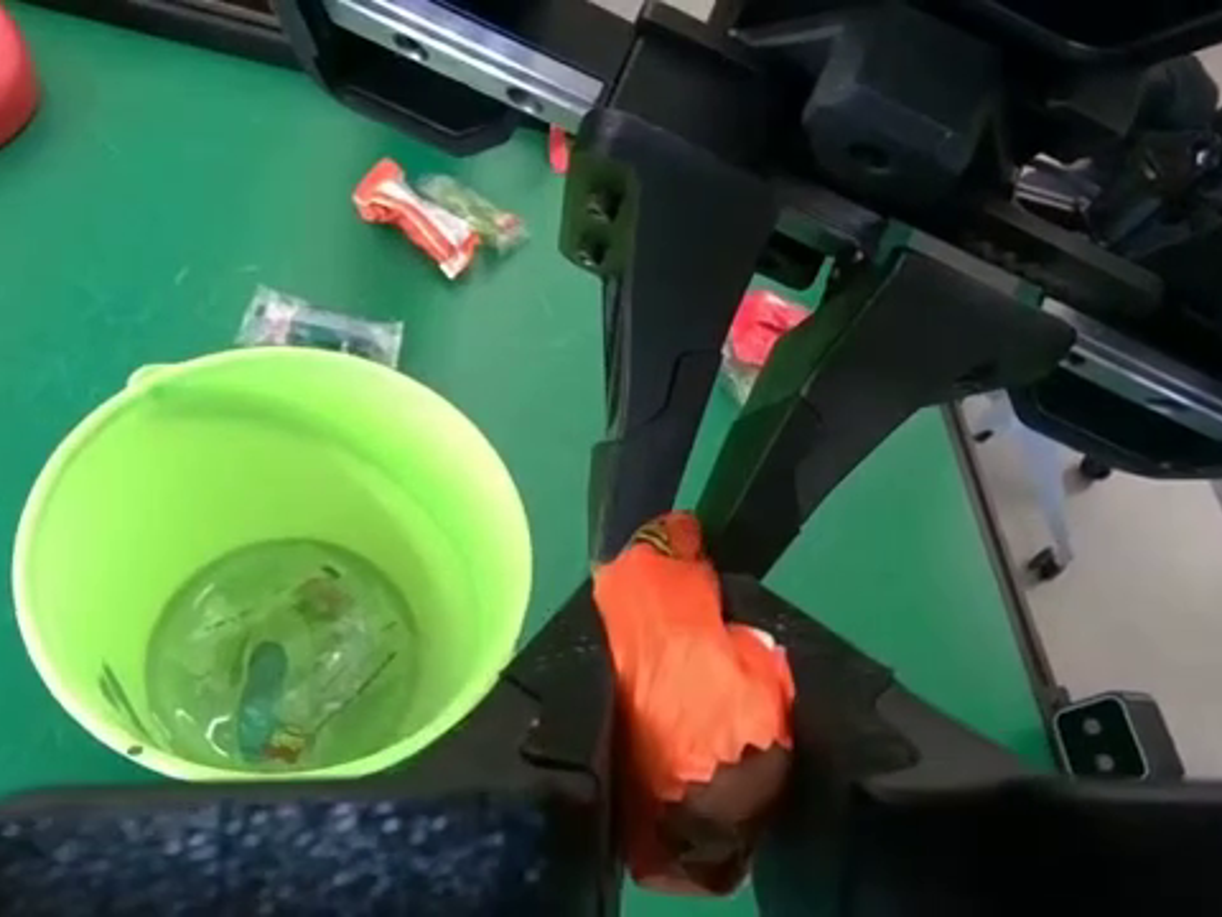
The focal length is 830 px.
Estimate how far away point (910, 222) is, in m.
0.13
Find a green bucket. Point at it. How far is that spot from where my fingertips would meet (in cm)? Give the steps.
Where the fingertips would meet: at (674, 610), depth ≈ 11.0 cm
Green bucket: at (266, 444), depth ≈ 31.1 cm
Forward = object depth − fingertip depth = 31.1 − 11.0 = 20.1 cm
Right of the fingertips ≈ -13.6 cm
Down from the fingertips ≈ -2.7 cm
Total distance = √(forward² + right² + down²) = √(20.1² + (-13.6)² + (-2.7)²) = 24.4 cm
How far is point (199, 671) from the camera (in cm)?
32.0
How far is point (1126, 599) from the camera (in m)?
1.74
